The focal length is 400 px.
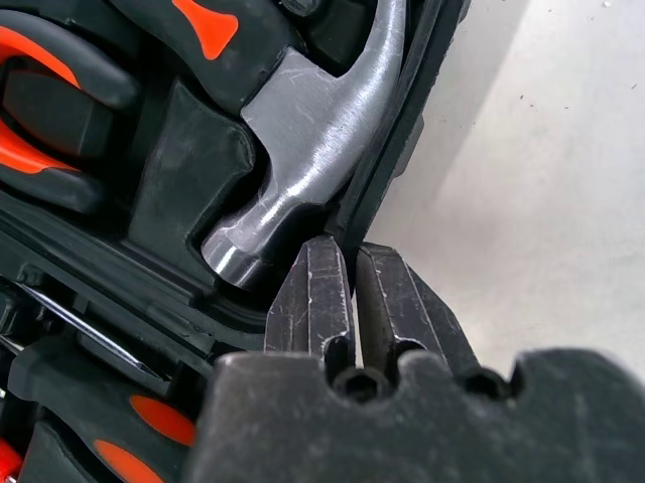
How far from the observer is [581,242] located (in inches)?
4.10

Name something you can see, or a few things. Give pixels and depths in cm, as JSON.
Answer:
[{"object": "hammer", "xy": [303, 132], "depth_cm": 9.5}]

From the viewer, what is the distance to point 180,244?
0.354 ft

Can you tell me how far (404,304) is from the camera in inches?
2.51

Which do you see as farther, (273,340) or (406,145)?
(406,145)

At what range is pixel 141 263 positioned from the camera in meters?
0.104

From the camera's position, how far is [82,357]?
0.370ft

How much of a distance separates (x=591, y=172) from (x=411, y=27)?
59 mm

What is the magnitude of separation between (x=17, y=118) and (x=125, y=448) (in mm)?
114

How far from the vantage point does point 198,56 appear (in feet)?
0.353

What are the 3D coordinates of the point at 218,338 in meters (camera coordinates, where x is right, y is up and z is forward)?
(-0.025, -0.025, 0.099)

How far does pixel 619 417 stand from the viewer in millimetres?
35

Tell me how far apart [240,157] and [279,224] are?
33 mm

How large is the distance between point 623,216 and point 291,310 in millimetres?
92

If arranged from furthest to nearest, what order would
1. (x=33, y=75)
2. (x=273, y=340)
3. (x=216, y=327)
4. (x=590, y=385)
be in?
(x=33, y=75) → (x=216, y=327) → (x=273, y=340) → (x=590, y=385)

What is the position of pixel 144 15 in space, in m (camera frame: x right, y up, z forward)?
(-0.049, 0.064, 0.113)

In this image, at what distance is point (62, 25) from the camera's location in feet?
0.402
